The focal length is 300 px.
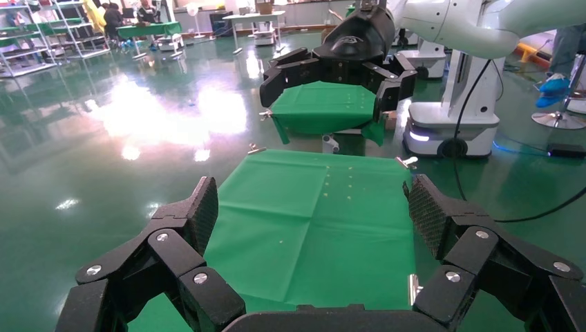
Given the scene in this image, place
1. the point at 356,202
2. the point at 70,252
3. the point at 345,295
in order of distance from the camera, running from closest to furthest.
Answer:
the point at 345,295
the point at 356,202
the point at 70,252

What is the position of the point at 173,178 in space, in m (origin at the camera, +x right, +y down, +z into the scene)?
(-0.859, 0.060, 2.136)

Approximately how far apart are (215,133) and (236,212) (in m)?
1.939

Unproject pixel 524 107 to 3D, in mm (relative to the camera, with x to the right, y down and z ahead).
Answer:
(2100, -567, 2715)

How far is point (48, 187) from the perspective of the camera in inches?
79.91

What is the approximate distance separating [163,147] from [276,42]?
3958 mm

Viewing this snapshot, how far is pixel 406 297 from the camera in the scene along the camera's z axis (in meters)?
0.646

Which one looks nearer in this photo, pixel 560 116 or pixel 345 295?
pixel 345 295

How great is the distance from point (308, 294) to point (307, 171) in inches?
19.10

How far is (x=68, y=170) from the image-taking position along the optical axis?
2.214 meters

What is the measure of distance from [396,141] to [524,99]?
1.651 m

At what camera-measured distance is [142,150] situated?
8.045 feet

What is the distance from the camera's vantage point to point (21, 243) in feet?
5.310

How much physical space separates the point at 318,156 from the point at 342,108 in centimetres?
51.6

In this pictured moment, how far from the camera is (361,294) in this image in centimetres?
65.3

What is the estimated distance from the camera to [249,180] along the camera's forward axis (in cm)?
101.8

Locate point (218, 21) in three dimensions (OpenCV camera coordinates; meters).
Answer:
(-1.523, -2.975, 6.015)

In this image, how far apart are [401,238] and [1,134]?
358.2 cm

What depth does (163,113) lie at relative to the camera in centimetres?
307.3

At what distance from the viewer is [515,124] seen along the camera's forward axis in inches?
94.75

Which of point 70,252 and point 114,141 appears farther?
point 114,141

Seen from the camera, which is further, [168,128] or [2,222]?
[168,128]

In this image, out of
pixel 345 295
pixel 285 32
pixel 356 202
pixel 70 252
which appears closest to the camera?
pixel 345 295
